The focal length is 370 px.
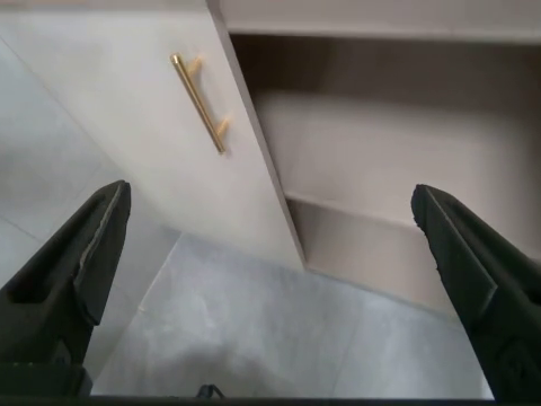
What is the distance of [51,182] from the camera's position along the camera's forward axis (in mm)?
672

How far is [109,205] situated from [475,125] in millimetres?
639

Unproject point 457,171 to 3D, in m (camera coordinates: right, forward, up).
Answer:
(0.278, 0.566, 0.047)

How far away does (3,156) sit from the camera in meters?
0.583

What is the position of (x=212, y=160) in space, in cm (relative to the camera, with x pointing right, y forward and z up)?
(-8.9, 55.9, 6.5)

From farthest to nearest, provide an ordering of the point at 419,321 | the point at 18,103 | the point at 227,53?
the point at 419,321 > the point at 18,103 > the point at 227,53

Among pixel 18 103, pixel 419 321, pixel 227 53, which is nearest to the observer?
pixel 227 53

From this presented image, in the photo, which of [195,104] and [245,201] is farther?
[245,201]

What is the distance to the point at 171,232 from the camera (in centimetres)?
104.1

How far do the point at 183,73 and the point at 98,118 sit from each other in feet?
0.977

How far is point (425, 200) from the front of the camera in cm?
12.1

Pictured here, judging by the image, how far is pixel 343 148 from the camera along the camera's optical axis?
63.9 cm

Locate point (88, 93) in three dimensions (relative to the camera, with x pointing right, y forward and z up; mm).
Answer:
(-271, 530, 164)

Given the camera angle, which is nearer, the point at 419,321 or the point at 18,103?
the point at 18,103

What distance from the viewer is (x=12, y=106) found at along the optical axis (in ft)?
1.869

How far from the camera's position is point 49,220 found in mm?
700

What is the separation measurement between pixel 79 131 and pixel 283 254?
18.85 inches

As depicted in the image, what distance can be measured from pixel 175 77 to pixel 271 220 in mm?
330

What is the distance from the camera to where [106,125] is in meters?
0.609

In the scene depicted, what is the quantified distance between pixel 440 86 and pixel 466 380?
0.592 m

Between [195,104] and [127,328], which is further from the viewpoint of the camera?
[127,328]

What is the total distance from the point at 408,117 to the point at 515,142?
6.31 inches

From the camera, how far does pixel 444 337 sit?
0.823 m
